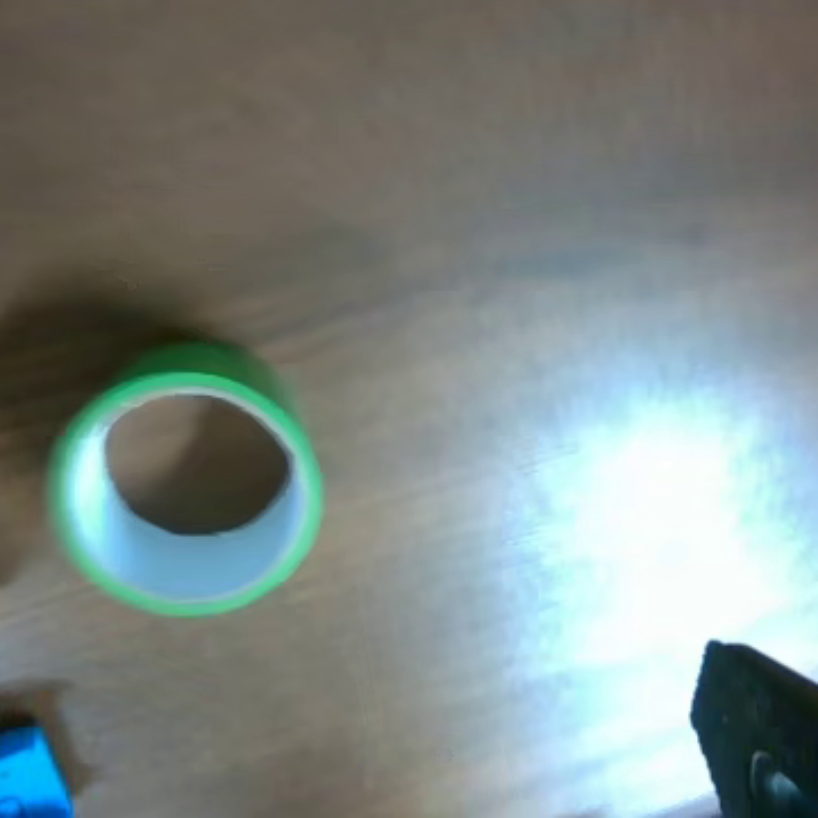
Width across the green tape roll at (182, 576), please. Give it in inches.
3.6
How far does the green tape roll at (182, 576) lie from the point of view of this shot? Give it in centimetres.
28.0
